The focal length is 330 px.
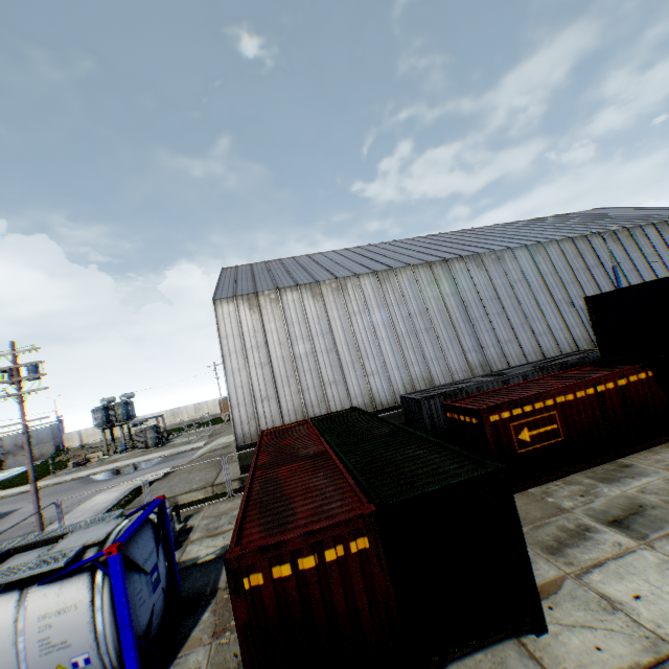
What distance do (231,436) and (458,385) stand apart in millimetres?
24434

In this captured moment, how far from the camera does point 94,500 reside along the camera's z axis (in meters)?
22.8

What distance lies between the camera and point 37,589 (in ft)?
21.8

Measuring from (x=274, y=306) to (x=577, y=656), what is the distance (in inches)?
801

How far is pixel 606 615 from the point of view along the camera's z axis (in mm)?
6188

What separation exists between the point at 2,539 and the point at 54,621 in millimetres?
19930

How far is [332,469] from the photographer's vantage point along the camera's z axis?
28.8ft

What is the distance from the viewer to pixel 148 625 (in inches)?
290

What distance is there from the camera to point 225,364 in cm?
2106

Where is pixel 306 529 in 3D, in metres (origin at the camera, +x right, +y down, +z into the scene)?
(-0.47, 3.29, 5.64)

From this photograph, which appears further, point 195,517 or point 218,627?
point 195,517

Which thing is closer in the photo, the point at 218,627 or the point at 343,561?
the point at 343,561

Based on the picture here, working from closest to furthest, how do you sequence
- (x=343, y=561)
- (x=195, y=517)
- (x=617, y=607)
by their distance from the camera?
(x=343, y=561) → (x=617, y=607) → (x=195, y=517)

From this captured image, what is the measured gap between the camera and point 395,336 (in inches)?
907

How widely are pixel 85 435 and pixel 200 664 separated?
6784cm

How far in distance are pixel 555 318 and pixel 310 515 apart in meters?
25.7

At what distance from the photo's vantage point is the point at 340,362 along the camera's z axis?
21984mm

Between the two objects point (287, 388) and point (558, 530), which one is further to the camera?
point (287, 388)

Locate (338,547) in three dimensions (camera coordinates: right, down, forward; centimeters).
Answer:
(6, 359, 565)

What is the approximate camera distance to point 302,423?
17062 millimetres

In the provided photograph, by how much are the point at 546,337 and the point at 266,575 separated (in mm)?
25517

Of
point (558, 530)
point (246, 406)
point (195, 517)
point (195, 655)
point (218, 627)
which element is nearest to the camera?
point (195, 655)

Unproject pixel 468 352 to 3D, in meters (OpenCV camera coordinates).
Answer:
(9.36, 1.27, 23.30)
